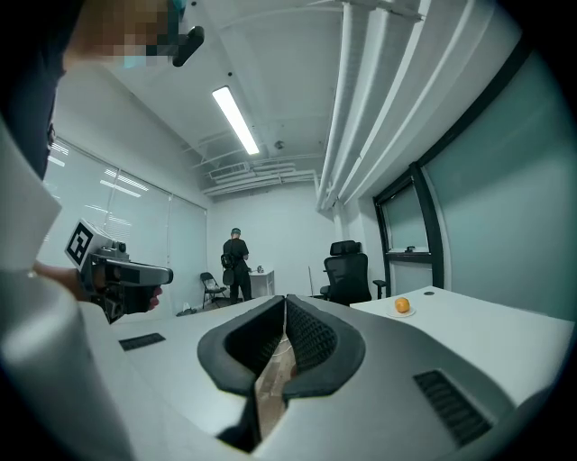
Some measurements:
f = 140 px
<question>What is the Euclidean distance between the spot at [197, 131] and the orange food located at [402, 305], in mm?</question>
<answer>approx 3508 millimeters</answer>
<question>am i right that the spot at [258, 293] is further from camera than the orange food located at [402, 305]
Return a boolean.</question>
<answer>true</answer>
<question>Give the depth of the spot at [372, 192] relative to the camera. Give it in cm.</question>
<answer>Somewhere near 170.9 centimeters.</answer>
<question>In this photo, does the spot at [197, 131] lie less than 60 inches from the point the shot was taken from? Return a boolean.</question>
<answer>false</answer>
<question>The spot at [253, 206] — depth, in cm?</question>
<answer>It's roughly 337.4 centimeters from the lens.</answer>
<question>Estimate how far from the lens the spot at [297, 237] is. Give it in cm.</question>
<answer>It's about 312.5 centimeters away.</answer>
